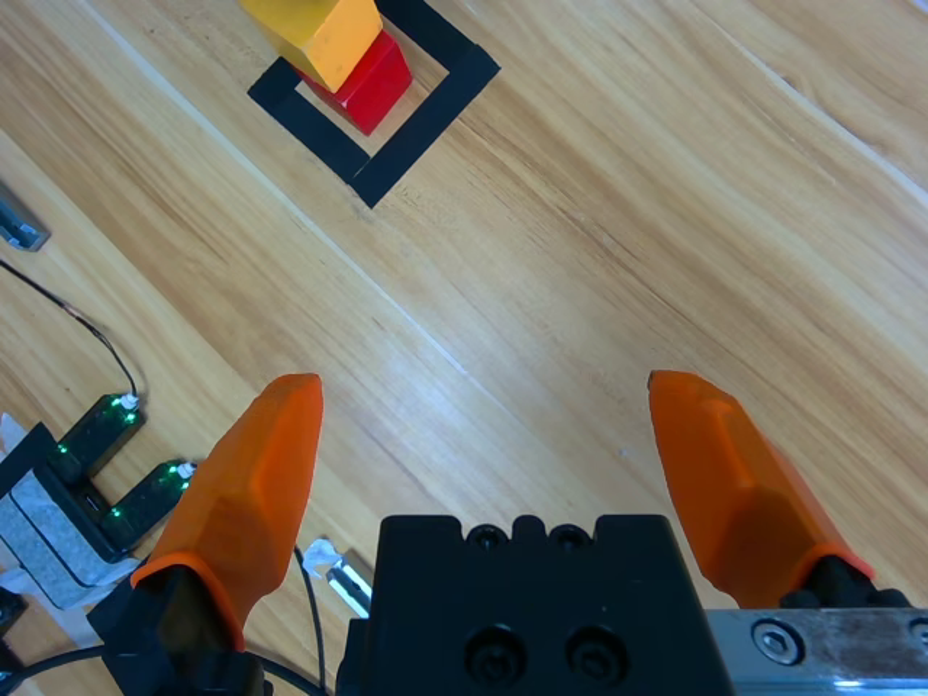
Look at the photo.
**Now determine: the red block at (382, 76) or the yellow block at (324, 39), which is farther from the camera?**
the red block

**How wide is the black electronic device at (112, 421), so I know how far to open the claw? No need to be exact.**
0.03 m

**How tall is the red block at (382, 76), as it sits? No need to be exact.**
0.04 m

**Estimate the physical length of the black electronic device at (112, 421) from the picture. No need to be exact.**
0.06 m

